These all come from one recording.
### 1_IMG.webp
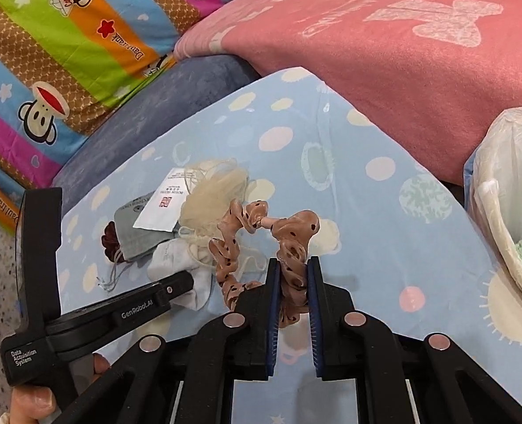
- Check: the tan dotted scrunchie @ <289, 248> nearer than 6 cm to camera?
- Nope.
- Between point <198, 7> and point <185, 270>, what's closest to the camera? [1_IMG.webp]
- Point <185, 270>.
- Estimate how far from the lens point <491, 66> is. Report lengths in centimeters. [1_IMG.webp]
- Approx. 19.9 cm.
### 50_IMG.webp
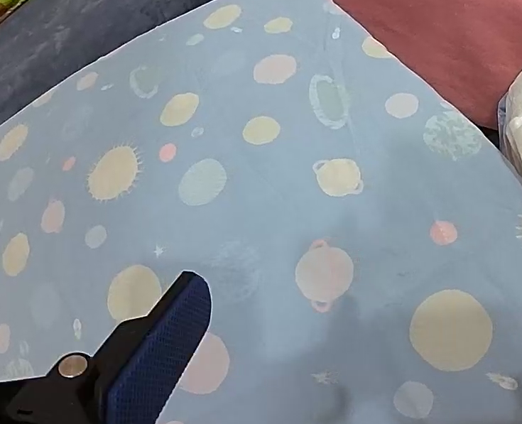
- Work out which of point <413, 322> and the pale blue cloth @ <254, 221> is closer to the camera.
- Point <413, 322>.
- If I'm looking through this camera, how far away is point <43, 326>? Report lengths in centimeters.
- Approx. 36.0 cm.
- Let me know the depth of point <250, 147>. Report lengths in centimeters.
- Approx. 38.3 cm.
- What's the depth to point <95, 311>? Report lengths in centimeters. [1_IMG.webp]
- Approx. 12.2 cm.
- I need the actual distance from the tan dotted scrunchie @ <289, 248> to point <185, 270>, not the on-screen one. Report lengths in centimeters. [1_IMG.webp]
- Approx. 14.8 cm.
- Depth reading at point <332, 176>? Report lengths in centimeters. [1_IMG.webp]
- Approx. 26.0 cm.
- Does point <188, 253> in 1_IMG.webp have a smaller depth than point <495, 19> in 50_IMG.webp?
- Yep.
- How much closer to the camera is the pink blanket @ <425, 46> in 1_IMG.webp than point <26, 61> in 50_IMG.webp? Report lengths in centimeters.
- 41.2 cm.
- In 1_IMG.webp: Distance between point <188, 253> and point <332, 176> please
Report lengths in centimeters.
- Approx. 15.4 cm.
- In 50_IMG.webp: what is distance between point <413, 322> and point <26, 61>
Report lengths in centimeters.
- Approx. 74.3 cm.
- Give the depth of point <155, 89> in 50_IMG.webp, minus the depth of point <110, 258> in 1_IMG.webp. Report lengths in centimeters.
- 14.6 cm.
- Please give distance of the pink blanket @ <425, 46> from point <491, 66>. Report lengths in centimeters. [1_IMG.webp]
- Approx. 9.6 cm.
